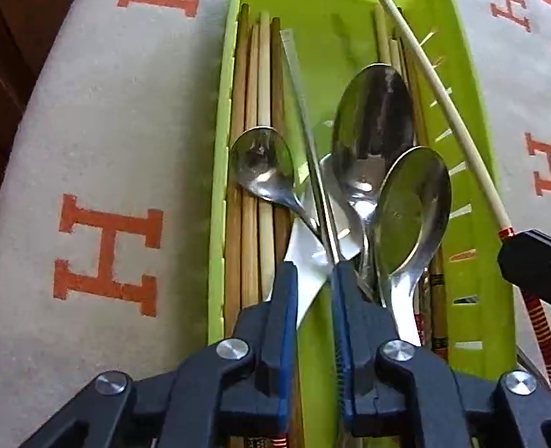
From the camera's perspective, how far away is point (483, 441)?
2.54 inches

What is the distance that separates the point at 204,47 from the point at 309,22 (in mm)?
62

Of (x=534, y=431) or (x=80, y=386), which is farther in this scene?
(x=80, y=386)

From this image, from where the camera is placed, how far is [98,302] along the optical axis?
14.8 centimetres

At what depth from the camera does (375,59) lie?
0.20 m

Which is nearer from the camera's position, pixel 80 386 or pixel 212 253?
pixel 212 253

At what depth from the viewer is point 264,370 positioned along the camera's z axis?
7.7 centimetres

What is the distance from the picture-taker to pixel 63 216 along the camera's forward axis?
0.15m

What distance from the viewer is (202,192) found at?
167 millimetres

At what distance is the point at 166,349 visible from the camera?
0.15 meters

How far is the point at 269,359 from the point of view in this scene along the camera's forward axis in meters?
0.08

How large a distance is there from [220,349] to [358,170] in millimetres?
101

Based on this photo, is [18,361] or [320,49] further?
[320,49]

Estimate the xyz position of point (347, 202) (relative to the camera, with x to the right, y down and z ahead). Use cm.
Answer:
(2.9, -0.8, 16.0)

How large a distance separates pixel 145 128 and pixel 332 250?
98 mm

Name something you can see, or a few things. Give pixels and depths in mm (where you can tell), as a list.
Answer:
- green tray (225,151): 124 mm
- thin metal chopstick (303,125): 169 mm
- cream chopstick (450,113)

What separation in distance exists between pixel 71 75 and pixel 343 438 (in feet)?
0.68

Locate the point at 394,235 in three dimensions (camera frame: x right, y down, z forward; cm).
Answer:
(4.6, 0.5, 14.9)
